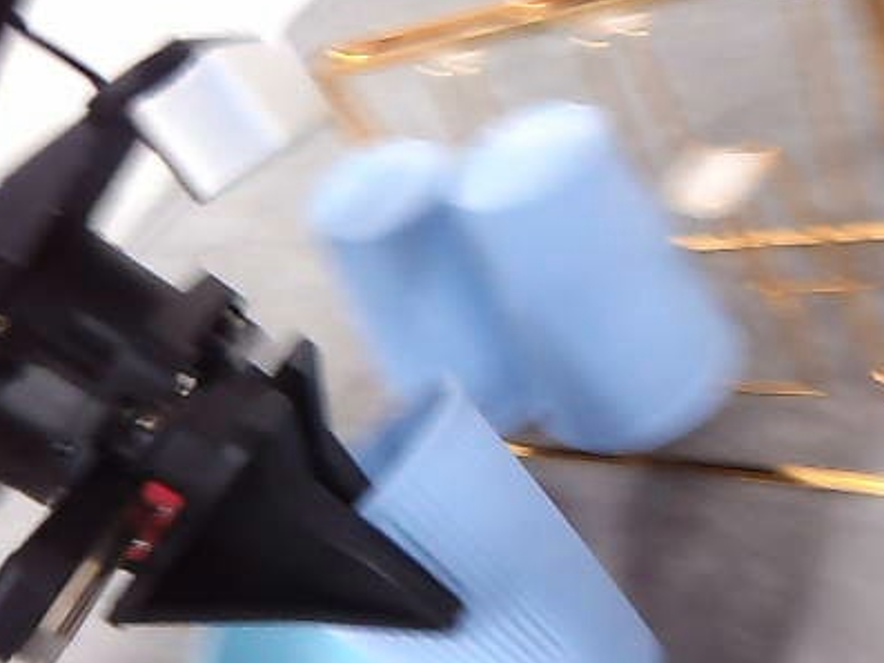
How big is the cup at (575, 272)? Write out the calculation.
Actual size ≈ 13.2 cm
Edges: (486, 129), (677, 437)
Size in pixels = √((677 − 486)² + (437 − 129)²) = 362 px
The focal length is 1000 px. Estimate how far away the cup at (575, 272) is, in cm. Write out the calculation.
Distance = focal length × actual size ÷ size in pixels = 1000 × 13.2 ÷ 362 = 36.5 cm
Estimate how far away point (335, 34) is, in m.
0.903
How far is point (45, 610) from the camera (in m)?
0.207
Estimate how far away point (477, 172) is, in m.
0.338
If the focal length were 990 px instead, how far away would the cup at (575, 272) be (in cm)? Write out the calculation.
Distance = focal length × actual size ÷ size in pixels = 990 × 13.2 ÷ 362 = 36.1 cm
